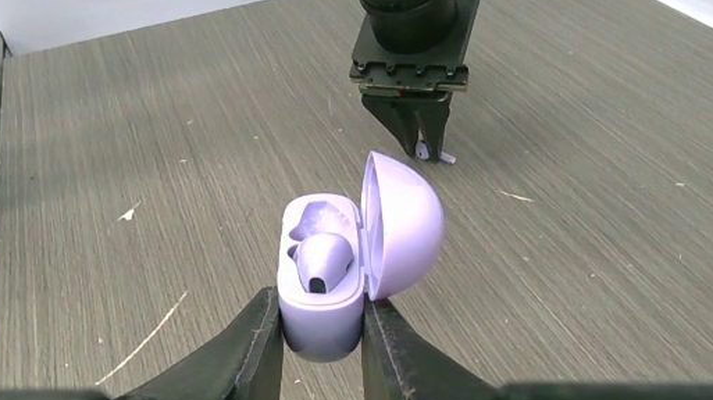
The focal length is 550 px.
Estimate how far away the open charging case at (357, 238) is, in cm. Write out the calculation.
Physical size ≈ 4.6 cm
Opposite edges: (282, 317), (417, 175)
Size in pixels = √((417 − 282)² + (317 − 175)²) = 196 px
Depth = focal length × physical size ÷ size in pixels = 550 × 4.6 ÷ 196 = 12.9 cm
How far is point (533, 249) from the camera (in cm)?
36.9
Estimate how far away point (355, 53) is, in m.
0.369
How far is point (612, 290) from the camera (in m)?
0.341
